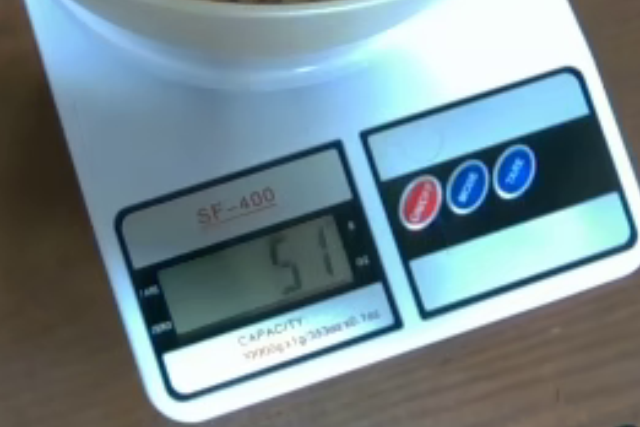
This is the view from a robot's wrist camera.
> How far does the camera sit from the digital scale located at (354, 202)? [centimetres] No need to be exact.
In this image, the depth of the digital scale located at (354, 202) is roughly 22 centimetres.
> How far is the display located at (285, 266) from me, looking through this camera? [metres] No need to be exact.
The estimated depth of the display located at (285, 266) from the camera is 0.22 metres.
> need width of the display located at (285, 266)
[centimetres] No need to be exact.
The display located at (285, 266) is approximately 2 centimetres in width.
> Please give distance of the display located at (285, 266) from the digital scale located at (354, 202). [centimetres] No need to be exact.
The direct distance between the display located at (285, 266) and the digital scale located at (354, 202) works out to 3 centimetres.
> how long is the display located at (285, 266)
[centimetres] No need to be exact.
The estimate for the length of the display located at (285, 266) is 5 centimetres.
